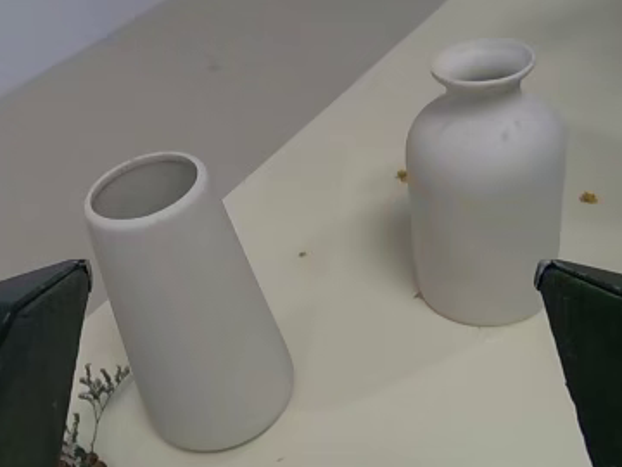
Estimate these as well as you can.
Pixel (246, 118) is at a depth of 54.2cm.
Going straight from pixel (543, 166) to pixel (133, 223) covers 17.8cm.
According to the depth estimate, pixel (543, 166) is 30.7cm from the camera.
